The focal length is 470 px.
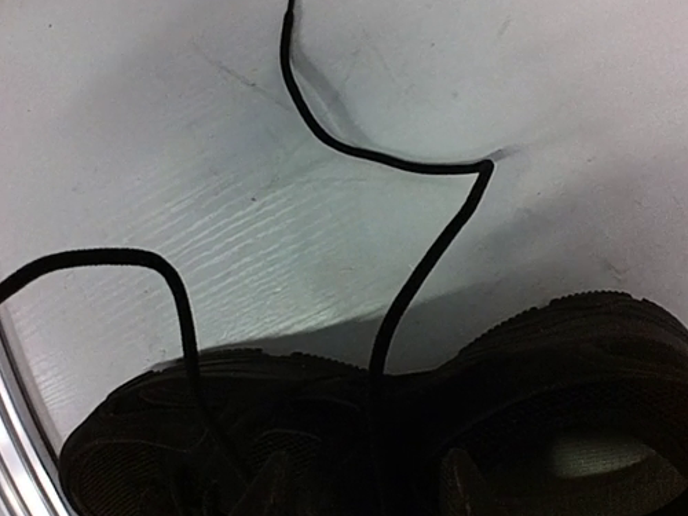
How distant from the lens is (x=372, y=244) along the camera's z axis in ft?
0.663

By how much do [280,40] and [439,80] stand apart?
0.078 meters

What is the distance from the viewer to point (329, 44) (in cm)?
20.2

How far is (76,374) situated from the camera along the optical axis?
0.768ft

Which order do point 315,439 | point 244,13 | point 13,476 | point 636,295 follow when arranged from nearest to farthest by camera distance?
point 315,439, point 636,295, point 244,13, point 13,476

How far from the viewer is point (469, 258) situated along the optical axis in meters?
0.195

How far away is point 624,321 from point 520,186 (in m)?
0.072

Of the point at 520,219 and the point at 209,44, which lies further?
the point at 209,44

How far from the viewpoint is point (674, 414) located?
0.335 ft

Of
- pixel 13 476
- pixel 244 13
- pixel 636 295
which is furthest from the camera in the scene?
pixel 13 476

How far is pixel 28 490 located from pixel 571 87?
0.384m

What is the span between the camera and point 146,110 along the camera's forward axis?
22.0 cm

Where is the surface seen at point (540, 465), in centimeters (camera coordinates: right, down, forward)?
(5.9, 6.4, 12.7)

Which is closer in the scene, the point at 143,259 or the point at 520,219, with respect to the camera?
the point at 520,219

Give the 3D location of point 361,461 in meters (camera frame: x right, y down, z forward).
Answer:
(0.004, 0.059, 0.129)

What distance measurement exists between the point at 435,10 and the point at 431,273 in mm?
120

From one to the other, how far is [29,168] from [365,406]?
0.776 feet

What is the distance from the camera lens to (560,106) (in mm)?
186

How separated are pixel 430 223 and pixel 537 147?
58 mm

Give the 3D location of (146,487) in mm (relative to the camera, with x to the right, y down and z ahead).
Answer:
(-76, 88, 157)

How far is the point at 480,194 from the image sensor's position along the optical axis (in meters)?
0.193

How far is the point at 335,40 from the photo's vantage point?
20.2cm

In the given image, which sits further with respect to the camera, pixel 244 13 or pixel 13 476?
pixel 13 476
